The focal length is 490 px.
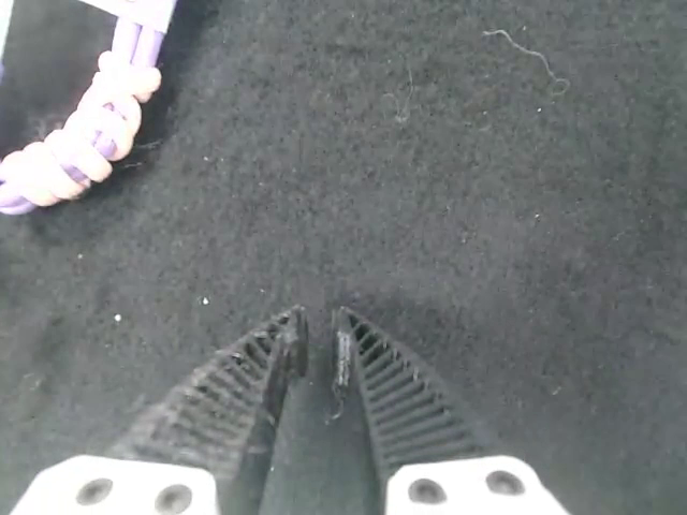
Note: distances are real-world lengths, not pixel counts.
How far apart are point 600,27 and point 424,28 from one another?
5.7 centimetres

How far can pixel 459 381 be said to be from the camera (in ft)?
0.45

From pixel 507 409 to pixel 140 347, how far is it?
0.347ft

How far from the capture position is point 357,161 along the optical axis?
0.15m

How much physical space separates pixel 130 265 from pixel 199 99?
0.06 m

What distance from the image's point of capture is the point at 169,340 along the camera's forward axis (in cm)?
14.2

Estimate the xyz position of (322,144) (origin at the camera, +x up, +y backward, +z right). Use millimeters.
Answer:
(32, -148, -5)

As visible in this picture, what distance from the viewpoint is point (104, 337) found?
0.14m

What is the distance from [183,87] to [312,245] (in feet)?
0.23

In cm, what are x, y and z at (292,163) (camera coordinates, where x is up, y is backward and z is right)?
(2.6, -14.8, -1.4)

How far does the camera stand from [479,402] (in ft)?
0.45

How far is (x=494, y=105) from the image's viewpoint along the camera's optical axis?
0.525 ft

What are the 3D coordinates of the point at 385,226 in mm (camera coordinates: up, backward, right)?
(7, -145, 14)

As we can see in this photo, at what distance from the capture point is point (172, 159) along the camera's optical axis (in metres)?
0.16

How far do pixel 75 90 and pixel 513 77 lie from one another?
14.3 cm

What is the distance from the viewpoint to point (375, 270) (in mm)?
143

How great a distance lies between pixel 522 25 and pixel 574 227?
2.77 inches

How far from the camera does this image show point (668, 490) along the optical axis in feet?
0.45
